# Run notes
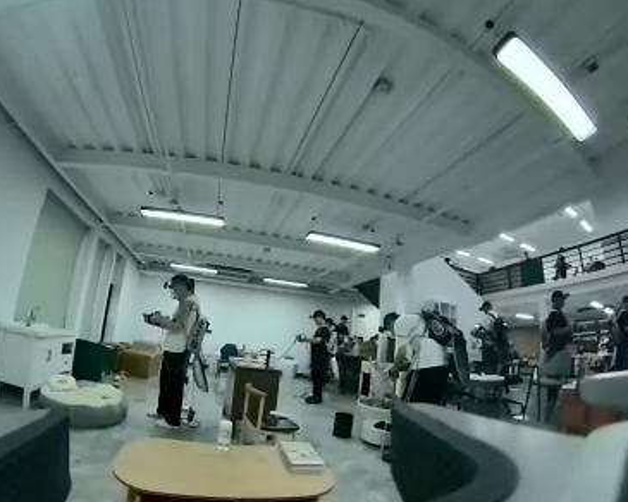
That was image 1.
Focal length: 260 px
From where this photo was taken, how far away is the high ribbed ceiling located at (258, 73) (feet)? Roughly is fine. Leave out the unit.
6
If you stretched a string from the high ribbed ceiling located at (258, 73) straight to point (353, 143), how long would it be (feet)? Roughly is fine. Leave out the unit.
4
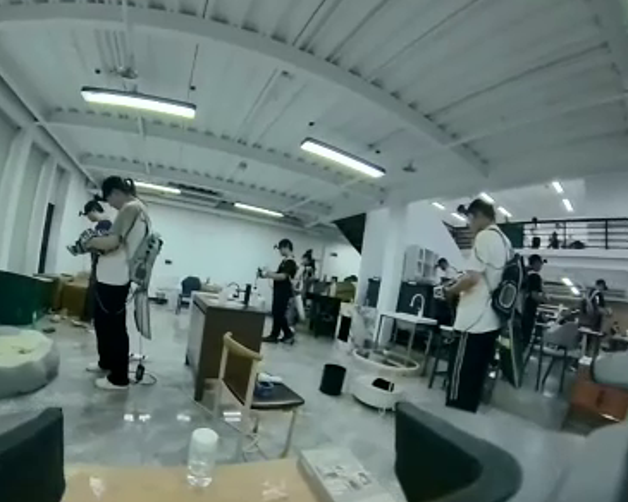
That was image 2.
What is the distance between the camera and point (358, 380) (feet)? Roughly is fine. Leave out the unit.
8
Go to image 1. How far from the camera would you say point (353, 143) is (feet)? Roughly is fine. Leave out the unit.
8
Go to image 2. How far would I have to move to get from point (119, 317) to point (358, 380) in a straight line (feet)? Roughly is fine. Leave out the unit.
7
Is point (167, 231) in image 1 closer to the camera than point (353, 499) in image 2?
no
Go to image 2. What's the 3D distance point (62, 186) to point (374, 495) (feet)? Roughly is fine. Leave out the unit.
19
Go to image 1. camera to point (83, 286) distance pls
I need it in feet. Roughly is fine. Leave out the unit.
10
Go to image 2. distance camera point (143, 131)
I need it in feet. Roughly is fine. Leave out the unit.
9
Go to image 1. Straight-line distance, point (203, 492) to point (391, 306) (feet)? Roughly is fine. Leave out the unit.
17
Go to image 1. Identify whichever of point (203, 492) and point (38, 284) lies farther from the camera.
point (38, 284)
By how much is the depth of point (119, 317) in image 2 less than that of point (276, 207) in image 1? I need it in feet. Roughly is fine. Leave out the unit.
7
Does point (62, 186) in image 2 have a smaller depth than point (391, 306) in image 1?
yes
